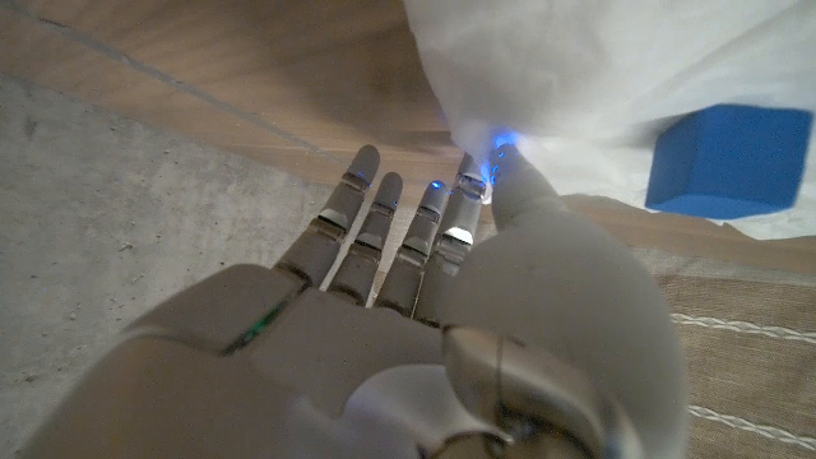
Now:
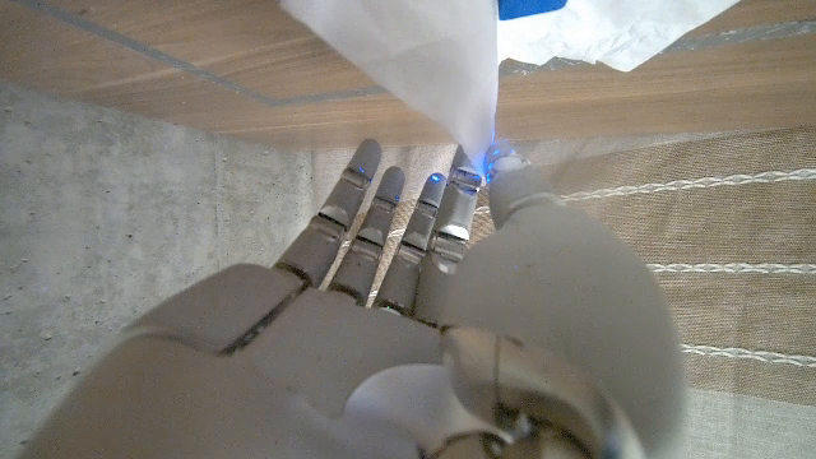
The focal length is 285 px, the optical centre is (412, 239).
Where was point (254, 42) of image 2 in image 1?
[383, 147]
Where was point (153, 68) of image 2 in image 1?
[286, 144]
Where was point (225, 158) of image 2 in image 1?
[312, 202]
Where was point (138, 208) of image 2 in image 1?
[234, 239]
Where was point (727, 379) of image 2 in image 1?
out of view
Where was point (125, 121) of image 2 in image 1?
[244, 165]
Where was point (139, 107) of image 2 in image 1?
[259, 158]
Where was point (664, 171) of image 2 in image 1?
[803, 316]
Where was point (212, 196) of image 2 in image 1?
[294, 235]
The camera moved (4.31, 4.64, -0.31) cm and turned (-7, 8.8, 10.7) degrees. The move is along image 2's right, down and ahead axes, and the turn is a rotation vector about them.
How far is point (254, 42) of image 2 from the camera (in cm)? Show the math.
Same point in image 1: (383, 147)
Lens distortion: small, but non-square pixels can throw off triangulation
Depth ≈ 19.7 cm
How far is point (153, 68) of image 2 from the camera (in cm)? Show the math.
Same point in image 1: (286, 144)
Lens distortion: small, but non-square pixels can throw off triangulation
Depth ≈ 24.1 cm
